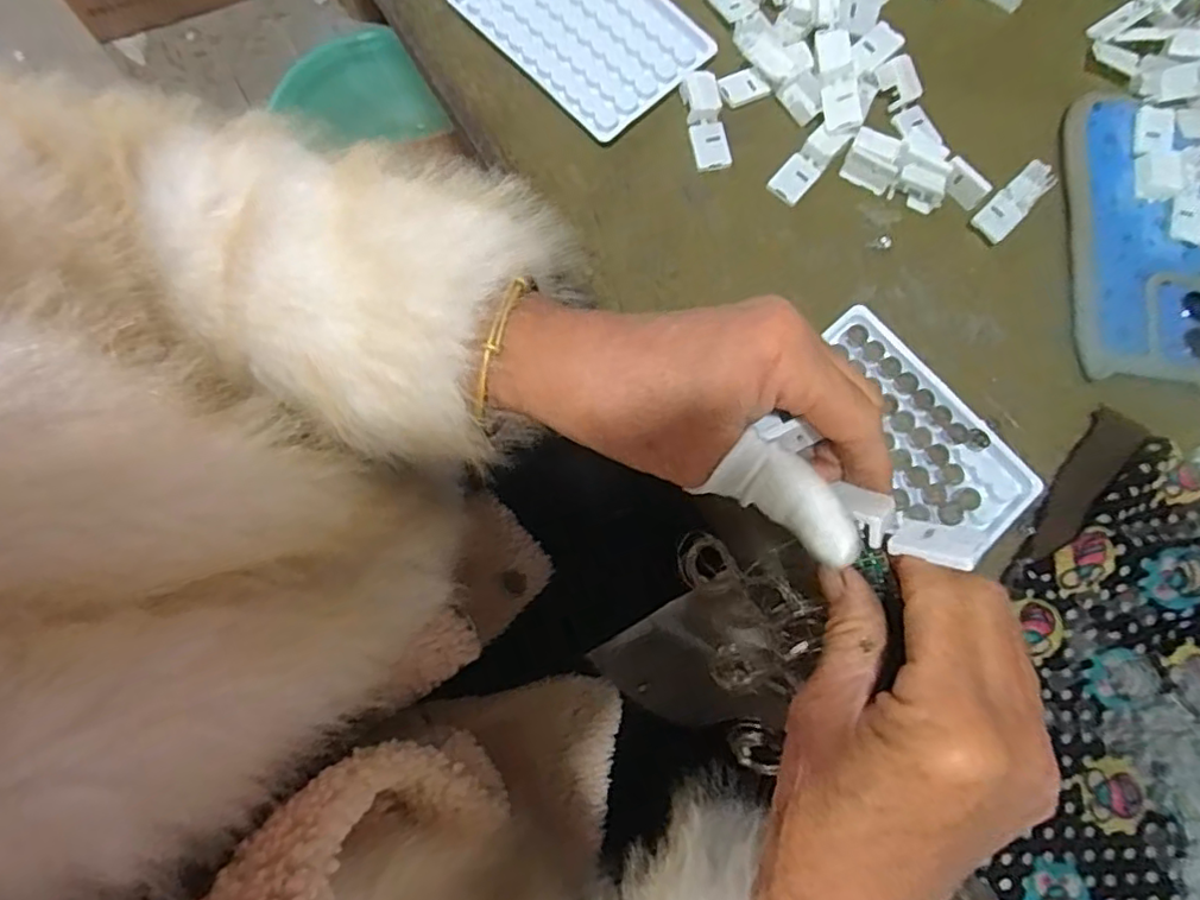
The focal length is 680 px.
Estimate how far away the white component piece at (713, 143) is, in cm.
38.1
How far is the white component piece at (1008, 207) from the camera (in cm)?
38.0
